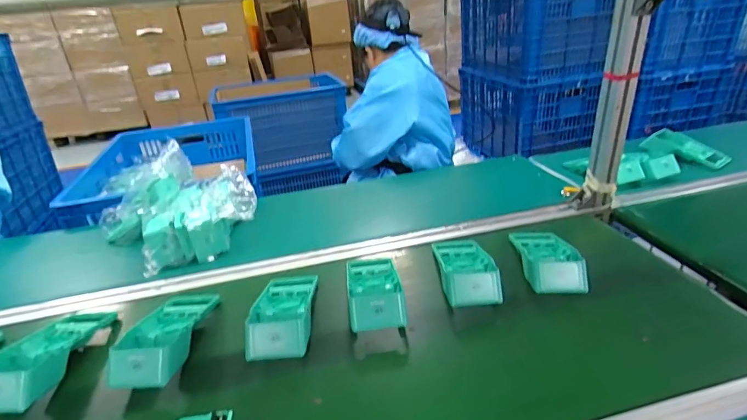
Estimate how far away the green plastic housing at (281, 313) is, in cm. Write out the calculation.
Opposite edges: (281, 277), (281, 359)
Real span ~ 12.1 cm
Span in the image = 359 - 277 = 82 px
Focal length ~ 420 px
Distance = focal length * real span / span in the image = 420 * 12.1 / 82 = 62.0 cm
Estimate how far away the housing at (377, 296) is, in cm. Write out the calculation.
Opposite edges: (377, 258), (377, 330)
Real span ~ 11.2 cm
Span in the image = 330 - 258 = 72 px
Distance = focal length * real span / span in the image = 420 * 11.2 / 72 = 65.3 cm
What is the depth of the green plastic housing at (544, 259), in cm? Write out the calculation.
Opposite edges: (509, 234), (588, 292)
Real span ~ 16.7 cm
Span in the image = sqrt((588 - 509)**2 + (292 - 234)**2) = 98 px
Distance = focal length * real span / span in the image = 420 * 16.7 / 98 = 71.6 cm
